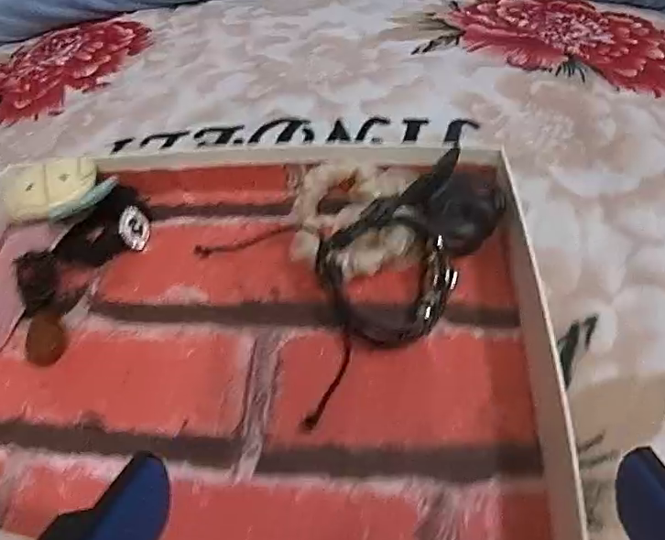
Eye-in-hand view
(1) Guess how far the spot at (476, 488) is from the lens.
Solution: about 20.2 cm
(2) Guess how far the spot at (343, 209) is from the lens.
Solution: about 29.3 cm
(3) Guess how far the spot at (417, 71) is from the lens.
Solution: about 44.2 cm
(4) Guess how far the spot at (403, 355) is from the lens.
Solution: about 25.0 cm
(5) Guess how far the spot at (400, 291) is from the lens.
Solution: about 27.7 cm
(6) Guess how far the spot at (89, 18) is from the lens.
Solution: about 65.7 cm
